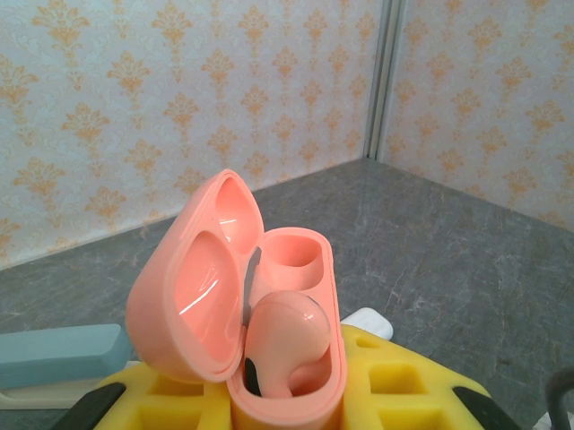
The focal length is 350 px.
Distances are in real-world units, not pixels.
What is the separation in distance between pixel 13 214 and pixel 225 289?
1.763ft

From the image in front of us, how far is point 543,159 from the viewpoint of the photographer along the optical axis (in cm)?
62.8

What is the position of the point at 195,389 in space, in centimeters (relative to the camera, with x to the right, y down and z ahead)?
(-1.6, 3.1, 6.3)

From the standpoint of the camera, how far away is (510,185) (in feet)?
2.236

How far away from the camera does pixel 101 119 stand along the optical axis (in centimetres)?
49.8

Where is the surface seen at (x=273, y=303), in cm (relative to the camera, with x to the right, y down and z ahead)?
(-0.1, 1.5, 6.1)

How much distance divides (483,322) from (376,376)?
39.9 cm

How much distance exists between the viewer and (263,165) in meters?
0.717

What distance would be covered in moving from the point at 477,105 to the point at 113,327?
726mm

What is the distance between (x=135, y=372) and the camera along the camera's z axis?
0.225 feet

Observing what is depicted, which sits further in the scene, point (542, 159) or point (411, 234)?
point (542, 159)

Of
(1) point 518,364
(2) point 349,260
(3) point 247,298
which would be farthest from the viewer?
(2) point 349,260

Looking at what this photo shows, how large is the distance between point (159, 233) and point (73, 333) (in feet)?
0.863

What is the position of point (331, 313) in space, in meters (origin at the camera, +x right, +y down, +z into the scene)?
(0.010, 0.020, 0.072)

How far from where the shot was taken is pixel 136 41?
48.8cm

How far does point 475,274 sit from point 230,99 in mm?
472

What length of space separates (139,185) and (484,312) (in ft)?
1.710

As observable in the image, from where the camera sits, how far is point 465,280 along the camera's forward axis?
458 millimetres

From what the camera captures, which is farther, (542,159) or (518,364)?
(542,159)

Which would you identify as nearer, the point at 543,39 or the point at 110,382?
the point at 110,382

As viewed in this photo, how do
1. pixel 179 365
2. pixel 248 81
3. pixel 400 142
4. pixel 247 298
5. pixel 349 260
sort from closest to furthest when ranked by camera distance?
pixel 179 365, pixel 247 298, pixel 349 260, pixel 248 81, pixel 400 142

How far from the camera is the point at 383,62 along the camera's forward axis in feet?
2.604

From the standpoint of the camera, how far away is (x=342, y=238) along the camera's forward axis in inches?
21.29
